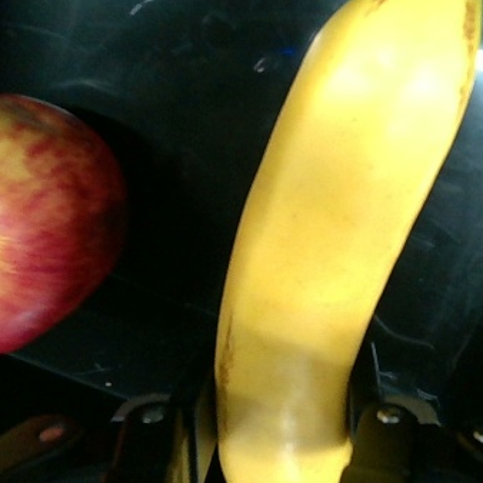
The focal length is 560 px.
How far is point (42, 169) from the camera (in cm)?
14.6
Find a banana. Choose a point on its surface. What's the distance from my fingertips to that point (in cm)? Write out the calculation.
Where the fingertips would meet: at (284, 392), depth ≈ 16.4 cm
Banana: at (369, 119), depth ≈ 11.2 cm
Forward = object depth - fingertip depth = 11.2 - 16.4 = -5.2 cm
Right of the fingertips ≈ 2.1 cm
Down from the fingertips ≈ -7.5 cm
Straight-line distance = √(forward² + right² + down²) = √((-5.2)² + 2.1² + (-7.5)²) = 9.4 cm
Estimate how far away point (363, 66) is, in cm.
11.1
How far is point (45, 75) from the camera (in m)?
0.196
